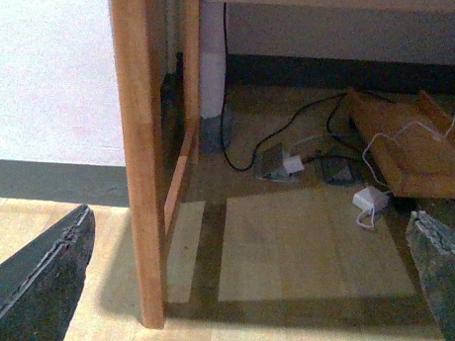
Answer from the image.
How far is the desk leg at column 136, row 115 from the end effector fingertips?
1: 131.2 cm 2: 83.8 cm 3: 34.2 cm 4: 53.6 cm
3
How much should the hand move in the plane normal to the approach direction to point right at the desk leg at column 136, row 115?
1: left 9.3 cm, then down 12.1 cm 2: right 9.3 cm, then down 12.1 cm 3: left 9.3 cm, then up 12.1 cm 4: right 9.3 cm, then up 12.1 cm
1
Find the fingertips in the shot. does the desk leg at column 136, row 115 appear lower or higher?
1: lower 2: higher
2
